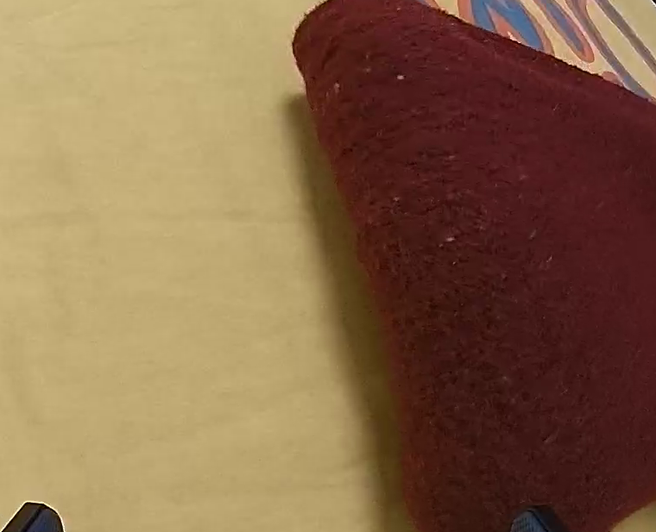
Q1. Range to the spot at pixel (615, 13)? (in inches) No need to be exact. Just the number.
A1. 18

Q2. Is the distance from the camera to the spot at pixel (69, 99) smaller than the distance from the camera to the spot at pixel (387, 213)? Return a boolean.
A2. False

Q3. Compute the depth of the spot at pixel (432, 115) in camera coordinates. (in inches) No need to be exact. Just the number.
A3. 7

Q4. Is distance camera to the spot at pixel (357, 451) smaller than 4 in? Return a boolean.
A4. False

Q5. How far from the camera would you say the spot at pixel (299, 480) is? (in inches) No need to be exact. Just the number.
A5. 7

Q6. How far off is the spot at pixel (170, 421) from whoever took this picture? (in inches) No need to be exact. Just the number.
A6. 7

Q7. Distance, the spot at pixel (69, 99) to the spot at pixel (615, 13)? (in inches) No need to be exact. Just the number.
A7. 21

